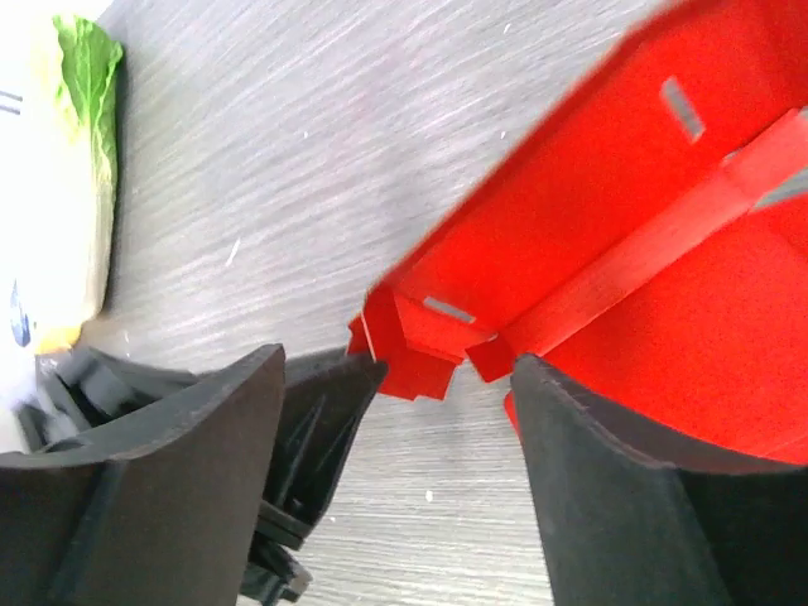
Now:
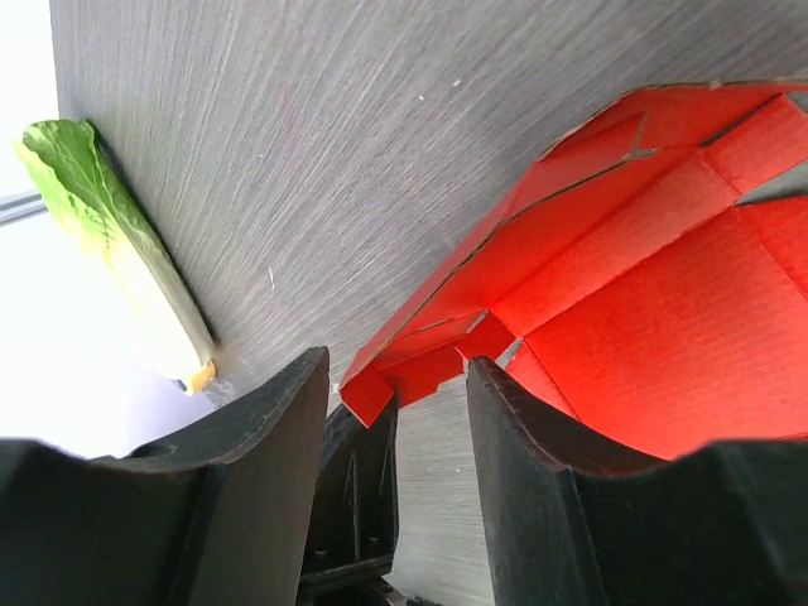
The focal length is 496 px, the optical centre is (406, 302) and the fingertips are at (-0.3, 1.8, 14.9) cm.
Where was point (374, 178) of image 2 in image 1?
[416, 186]
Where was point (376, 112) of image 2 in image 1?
[452, 133]
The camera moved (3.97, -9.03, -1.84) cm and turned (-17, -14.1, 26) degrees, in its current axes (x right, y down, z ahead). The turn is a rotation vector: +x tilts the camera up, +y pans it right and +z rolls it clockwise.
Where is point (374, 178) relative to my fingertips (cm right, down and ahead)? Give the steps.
Same point in image 1: (416, 186)
Lens distortion: small
Corrected for the turn = (416, 186) rotated by (17, 14.1, -26) degrees = (449, -7)
Disparity in y = -7 - 178 = -185 px
Pixels from centre = -7 - 302 = -309 px
Depth = (focal length * move down - pixels from centre * move ahead) / disparity = (496 * (-9.03) - (-309) * (-1.84)) / (-185) = (-4478.88 - 568.56) / (-185) = -5047.44 / (-185) = 27.3 cm
Right of the camera = (x - centre x) * depth / focal length = (374 - 406) * 27.3 / 496 = -1.8 cm
Down from the camera = (y - centre y) * depth / focal length = (178 - 302) * 27.3 / 496 = -6.8 cm
Offset = (right, down, depth) - fingertips = (-1.8, -6.8, 27.3) - (-0.3, 1.8, 14.9) = (-1.5, -8.6, 12.4) cm
Between the fingers? no
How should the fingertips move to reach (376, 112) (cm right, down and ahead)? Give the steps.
Same point in image 1: (452, 133)
Lens distortion: small
Corrected for the turn = (452, 133) rotated by (17, 14.1, -26) degrees = (460, -97)
Disparity in y = -97 - 112 = -209 px
Pixels from centre = -97 - 302 = -399 px
Depth = (focal length * move down - pixels from centre * move ahead) / disparity = (496 * (-9.03) - (-399) * (-1.84)) / (-209) = (-4478.88 - 734.16) / (-209) = -5213.04 / (-209) = 24.9 cm
Right of the camera = (x - centre x) * depth / focal length = (376 - 406) * 24.9 / 496 = -1.5 cm
Down from the camera = (y - centre y) * depth / focal length = (112 - 302) * 24.9 / 496 = -9.5 cm
Offset = (right, down, depth) - fingertips = (-1.5, -9.5, 24.9) - (-0.3, 1.8, 14.9) = (-1.2, -11.3, 10.0) cm
Between the fingers? no
